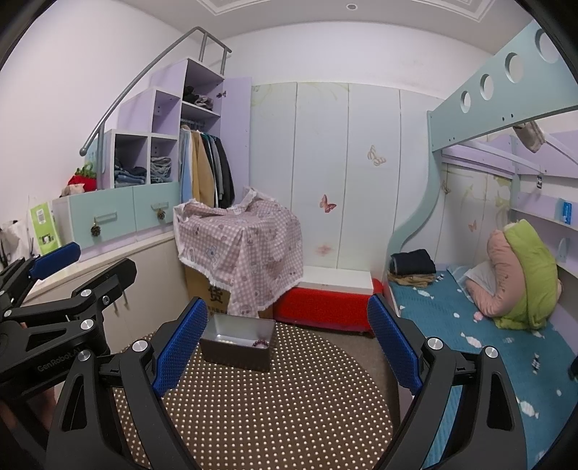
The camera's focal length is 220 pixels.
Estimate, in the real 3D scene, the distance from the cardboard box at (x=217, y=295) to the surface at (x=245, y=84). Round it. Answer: about 1.6 m
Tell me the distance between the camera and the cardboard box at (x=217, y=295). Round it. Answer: about 1.2 m
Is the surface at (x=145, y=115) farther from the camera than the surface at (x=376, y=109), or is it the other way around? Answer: the surface at (x=376, y=109)
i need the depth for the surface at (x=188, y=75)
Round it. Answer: about 1.2 m
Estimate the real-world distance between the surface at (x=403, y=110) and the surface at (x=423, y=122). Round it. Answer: about 0.2 m
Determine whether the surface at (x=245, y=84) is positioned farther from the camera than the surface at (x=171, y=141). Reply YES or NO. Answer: YES
